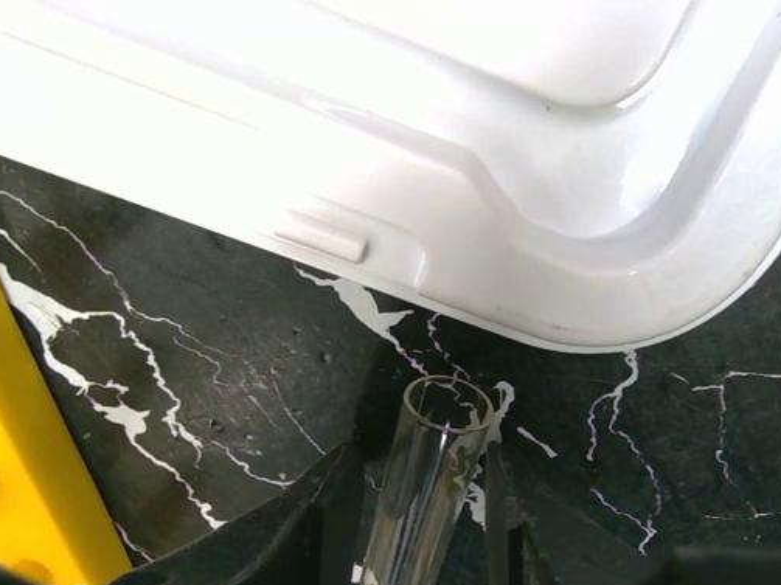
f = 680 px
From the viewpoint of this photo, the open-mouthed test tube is 143 millimeters away.
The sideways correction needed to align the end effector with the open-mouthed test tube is 6 millimeters right.
